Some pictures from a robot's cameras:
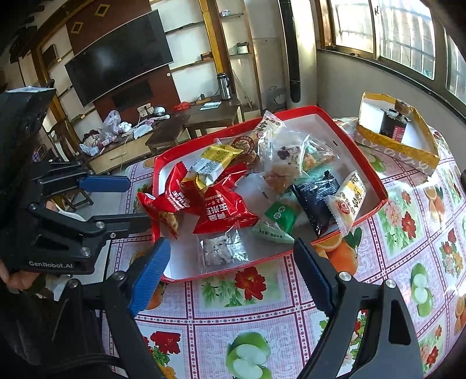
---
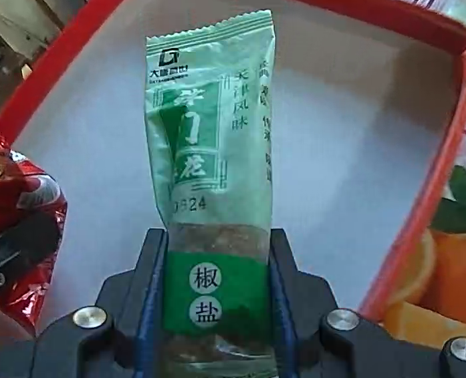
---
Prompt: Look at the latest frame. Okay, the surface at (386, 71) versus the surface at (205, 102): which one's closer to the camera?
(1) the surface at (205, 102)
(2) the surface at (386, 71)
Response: (1)

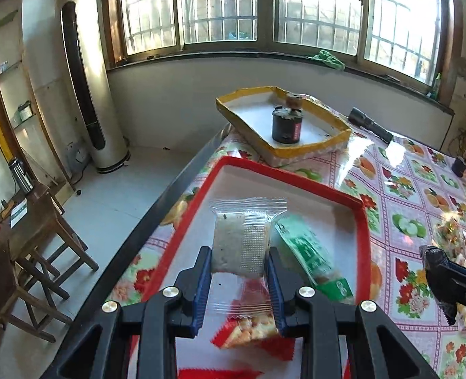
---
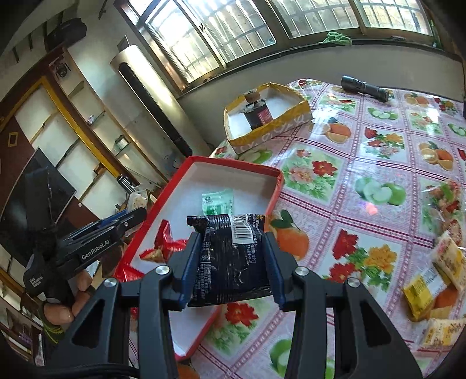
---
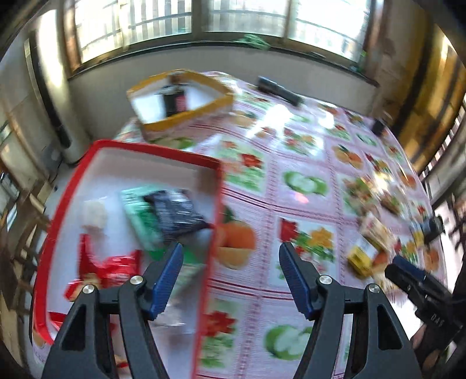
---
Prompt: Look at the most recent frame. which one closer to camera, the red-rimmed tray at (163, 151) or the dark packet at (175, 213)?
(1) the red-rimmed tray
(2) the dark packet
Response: (2)

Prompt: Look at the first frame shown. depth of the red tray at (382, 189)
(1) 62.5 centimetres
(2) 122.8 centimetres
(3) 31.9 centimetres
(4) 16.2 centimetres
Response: (4)

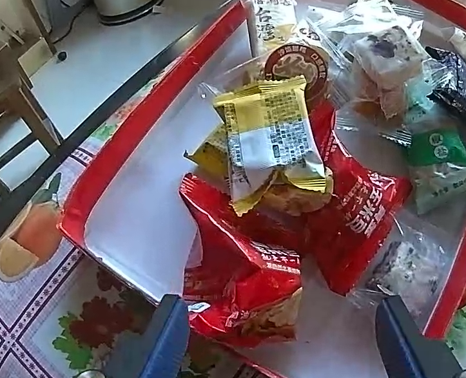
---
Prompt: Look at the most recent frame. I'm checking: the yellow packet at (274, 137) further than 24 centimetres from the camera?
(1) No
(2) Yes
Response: (1)

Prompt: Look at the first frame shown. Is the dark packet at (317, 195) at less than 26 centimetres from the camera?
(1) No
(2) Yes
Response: (2)

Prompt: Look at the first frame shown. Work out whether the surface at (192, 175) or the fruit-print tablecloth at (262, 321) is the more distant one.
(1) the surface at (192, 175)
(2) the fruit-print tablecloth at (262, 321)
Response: (1)

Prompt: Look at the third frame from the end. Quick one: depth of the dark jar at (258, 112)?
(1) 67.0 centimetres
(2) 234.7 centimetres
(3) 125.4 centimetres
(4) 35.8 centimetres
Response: (4)

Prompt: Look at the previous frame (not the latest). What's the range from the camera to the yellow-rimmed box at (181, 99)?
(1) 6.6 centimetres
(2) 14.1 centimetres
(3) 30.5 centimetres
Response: (3)

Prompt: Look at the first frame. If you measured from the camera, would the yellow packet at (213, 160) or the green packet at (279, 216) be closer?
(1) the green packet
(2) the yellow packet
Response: (1)

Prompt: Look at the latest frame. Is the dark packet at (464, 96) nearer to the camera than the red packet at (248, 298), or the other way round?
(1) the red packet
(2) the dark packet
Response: (1)

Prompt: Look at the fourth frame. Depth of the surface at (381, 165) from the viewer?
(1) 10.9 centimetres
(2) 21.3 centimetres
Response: (2)

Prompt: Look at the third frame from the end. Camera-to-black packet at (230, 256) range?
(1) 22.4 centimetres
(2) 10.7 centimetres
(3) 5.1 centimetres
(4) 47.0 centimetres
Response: (2)

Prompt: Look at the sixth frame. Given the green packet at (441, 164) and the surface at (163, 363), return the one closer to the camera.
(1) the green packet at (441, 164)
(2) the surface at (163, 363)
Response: (2)

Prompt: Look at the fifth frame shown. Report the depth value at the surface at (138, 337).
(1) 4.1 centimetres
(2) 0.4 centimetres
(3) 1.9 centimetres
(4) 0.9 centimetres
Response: (1)

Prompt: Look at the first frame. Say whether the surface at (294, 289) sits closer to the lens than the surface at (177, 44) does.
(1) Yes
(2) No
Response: (1)

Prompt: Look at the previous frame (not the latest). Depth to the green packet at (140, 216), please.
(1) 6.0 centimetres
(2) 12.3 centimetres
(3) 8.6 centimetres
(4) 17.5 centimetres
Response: (4)

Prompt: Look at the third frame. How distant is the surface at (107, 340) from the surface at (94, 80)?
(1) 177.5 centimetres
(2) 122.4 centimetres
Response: (1)

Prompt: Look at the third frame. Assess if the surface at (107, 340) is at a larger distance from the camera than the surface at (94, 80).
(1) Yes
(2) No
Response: (2)

